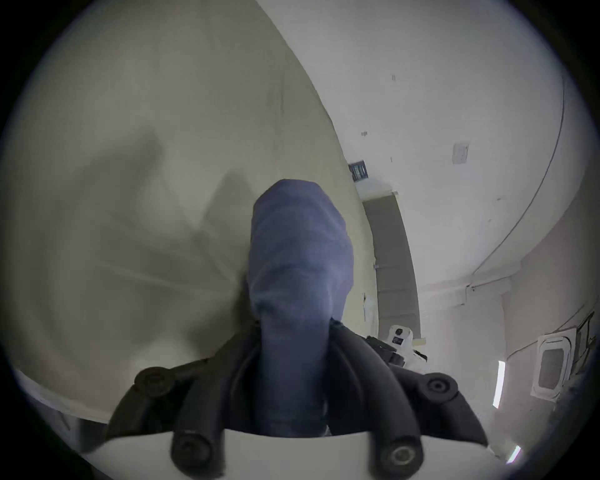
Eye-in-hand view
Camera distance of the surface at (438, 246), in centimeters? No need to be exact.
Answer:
221 cm
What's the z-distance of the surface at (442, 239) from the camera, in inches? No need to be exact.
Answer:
80 in
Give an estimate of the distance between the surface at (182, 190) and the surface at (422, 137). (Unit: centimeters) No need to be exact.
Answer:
142 cm
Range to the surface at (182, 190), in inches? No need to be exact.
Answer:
4 in
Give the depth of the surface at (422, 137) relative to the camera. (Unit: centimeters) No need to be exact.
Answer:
91 cm
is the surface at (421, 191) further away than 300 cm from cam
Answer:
no
